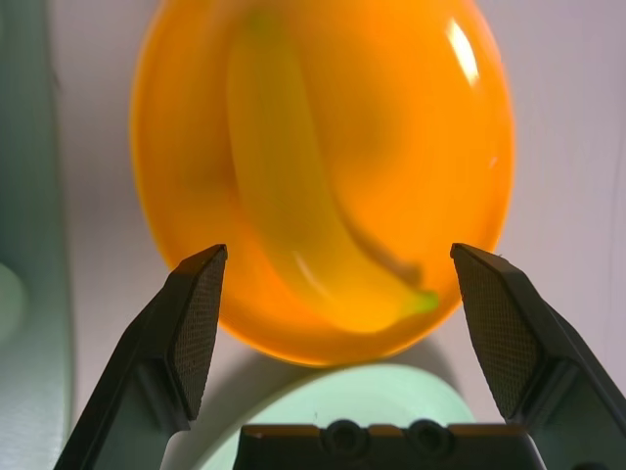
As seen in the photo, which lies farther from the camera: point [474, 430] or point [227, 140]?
point [227, 140]
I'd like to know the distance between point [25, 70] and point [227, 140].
76 mm
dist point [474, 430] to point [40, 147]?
164 mm
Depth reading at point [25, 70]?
139 mm
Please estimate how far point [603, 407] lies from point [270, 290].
131 mm
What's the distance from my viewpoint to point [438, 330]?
227 mm
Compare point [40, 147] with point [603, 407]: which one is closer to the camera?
point [603, 407]
